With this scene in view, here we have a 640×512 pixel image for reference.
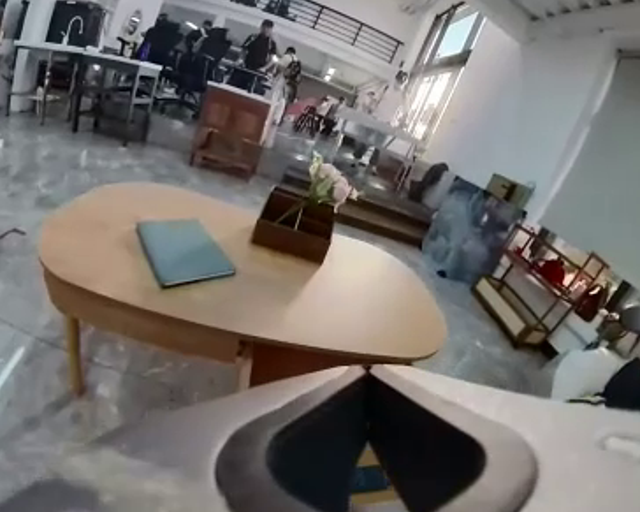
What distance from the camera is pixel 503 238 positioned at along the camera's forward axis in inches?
71.51

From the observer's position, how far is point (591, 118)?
1296 millimetres

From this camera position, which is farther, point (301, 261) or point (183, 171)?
point (183, 171)

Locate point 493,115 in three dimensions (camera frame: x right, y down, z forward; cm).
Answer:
(189.0, -155.4, 229.6)

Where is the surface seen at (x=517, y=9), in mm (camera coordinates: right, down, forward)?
(1983, -2567, 1597)

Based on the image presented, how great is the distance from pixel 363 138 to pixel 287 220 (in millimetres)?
3006

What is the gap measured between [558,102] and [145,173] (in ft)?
11.458

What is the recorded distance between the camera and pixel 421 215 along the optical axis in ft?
8.846

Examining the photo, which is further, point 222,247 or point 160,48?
point 160,48

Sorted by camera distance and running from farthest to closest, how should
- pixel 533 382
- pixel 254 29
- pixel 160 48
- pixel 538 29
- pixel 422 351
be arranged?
1. pixel 254 29
2. pixel 160 48
3. pixel 538 29
4. pixel 533 382
5. pixel 422 351

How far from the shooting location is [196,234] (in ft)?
1.946

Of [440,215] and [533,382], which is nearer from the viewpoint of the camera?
[533,382]

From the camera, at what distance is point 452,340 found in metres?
1.329

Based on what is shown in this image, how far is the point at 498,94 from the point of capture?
2.228 metres

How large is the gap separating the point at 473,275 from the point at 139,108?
11.698 ft

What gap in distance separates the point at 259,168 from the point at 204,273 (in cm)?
236.7

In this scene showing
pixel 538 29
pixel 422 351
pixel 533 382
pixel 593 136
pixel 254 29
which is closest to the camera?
pixel 422 351

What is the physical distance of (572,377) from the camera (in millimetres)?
849

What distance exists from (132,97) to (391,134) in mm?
2803

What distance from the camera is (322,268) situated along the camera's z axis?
685mm

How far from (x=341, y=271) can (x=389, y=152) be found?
3.240 metres

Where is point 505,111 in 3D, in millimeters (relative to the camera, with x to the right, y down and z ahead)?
(1922, -1511, 2119)

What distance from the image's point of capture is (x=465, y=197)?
6.167 ft
